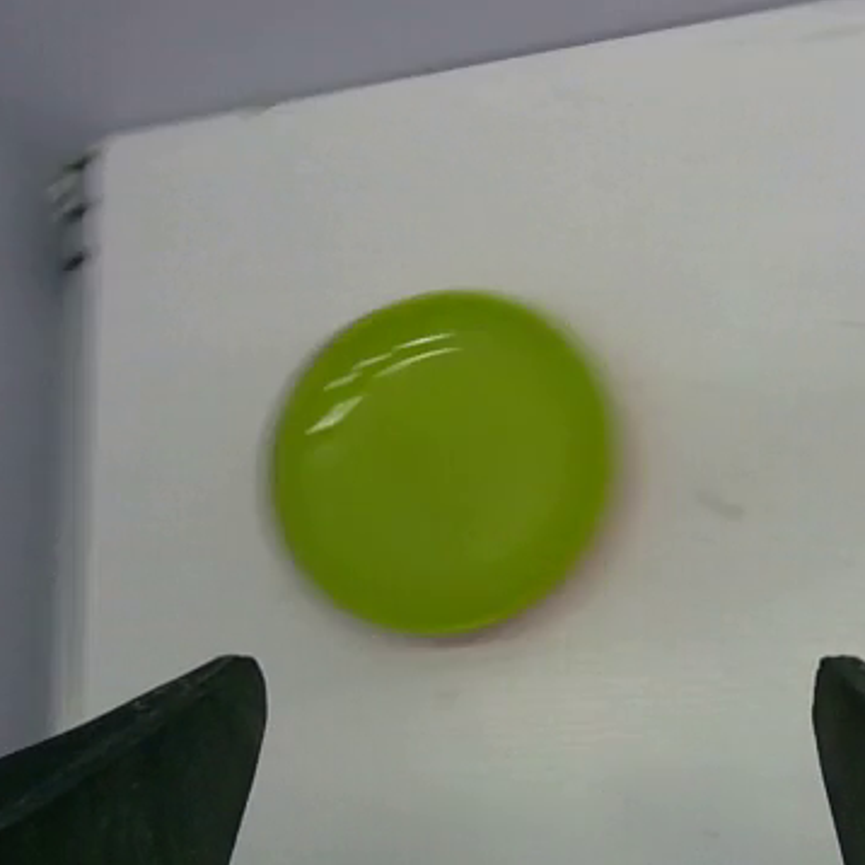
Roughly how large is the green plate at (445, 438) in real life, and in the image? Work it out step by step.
Actual span ≈ 14.7 cm
Edges: (442, 293), (442, 634)
Span in the image = 634 - 293 = 341 px
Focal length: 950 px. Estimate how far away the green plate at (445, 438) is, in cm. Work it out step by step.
Depth = focal length × actual span / span in the image = 950 × 14.7 / 341 = 41.0 cm
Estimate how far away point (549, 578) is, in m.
0.384
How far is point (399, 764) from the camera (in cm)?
40.2
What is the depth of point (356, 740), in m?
0.408
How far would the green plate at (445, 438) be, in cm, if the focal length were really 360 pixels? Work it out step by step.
Depth = focal length × actual span / span in the image = 360 × 14.7 / 341 = 15.5 cm
